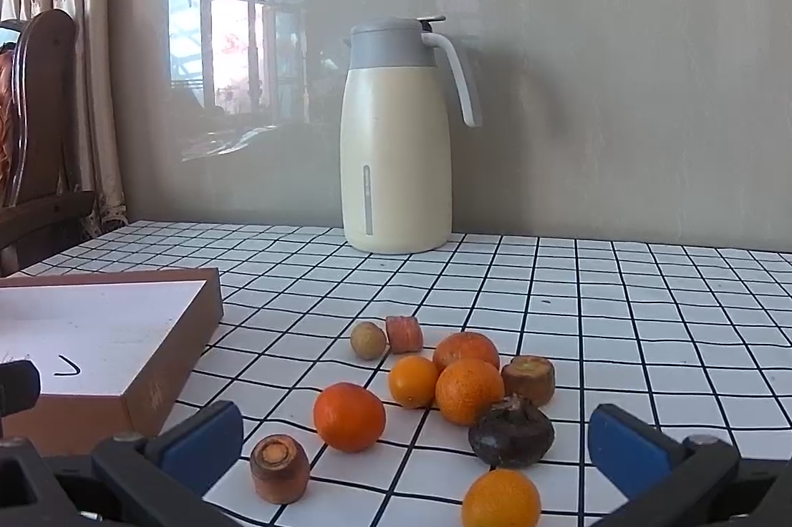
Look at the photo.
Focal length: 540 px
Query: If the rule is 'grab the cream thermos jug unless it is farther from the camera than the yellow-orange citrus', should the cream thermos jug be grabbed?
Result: no
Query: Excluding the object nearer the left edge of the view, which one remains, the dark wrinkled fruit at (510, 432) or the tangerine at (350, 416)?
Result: the dark wrinkled fruit
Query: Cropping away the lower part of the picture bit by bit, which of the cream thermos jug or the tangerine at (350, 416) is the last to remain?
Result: the cream thermos jug
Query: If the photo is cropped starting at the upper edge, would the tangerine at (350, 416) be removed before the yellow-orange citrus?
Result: yes
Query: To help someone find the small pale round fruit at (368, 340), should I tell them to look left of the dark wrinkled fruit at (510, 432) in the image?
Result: yes
